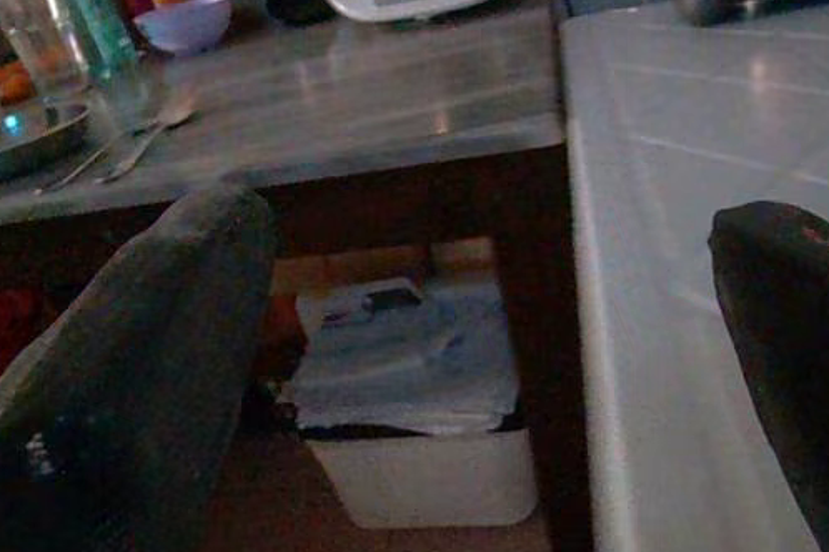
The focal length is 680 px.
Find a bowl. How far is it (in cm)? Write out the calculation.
Position in the image: (182, 29)
Edges: (146, 37), (230, 16)
Size in the image = √((230 − 146)² + (37 − 16)²) = 87 px
Actual size ≈ 12.0 cm
Depth = focal length × actual size / size in the image = 680 × 12.0 / 87 = 93.8 cm
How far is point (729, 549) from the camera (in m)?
0.156
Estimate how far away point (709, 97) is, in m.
0.428
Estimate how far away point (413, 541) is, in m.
1.017
